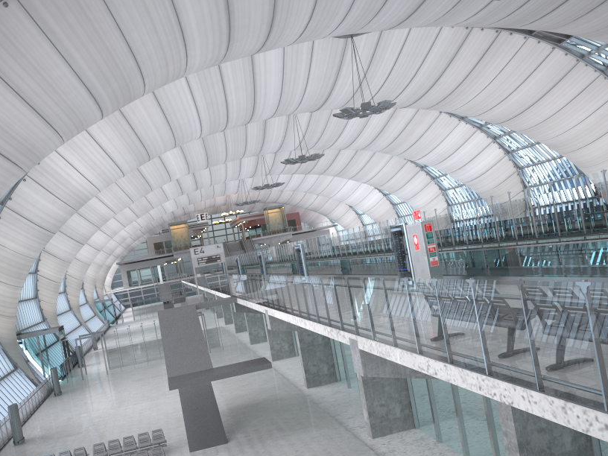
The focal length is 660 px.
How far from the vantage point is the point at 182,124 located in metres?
44.3

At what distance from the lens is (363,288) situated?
10.9 meters

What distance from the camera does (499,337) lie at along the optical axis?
21.9 feet

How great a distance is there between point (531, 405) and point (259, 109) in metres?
42.3

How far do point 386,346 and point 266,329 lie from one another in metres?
32.0

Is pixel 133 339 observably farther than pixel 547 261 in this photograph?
Yes

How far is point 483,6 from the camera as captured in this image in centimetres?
3278

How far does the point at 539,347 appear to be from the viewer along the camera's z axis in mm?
5967

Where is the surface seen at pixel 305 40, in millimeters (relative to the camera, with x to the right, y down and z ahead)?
(59, -9391, 33489)

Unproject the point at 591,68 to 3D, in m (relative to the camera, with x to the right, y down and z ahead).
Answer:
(20.42, -11.34, 47.23)

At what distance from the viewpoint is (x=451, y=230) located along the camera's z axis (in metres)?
21.5

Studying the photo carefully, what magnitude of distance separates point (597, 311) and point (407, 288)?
3.97 metres

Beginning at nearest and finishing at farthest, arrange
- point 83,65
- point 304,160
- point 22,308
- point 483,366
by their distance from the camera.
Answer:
point 483,366 < point 83,65 < point 22,308 < point 304,160

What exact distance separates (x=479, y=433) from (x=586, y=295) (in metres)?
13.6

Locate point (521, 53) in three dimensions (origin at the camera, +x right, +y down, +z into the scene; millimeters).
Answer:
(15134, -12113, 46191)

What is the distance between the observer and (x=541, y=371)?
6006 millimetres

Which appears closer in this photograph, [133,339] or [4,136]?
[4,136]

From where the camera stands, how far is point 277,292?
1903 cm

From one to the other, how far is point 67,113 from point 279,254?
27.2m

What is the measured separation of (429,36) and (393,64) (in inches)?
123

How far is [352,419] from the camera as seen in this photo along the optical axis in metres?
25.0

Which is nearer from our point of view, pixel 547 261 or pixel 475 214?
pixel 547 261

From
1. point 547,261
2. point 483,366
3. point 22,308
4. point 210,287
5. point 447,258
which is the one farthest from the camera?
point 22,308
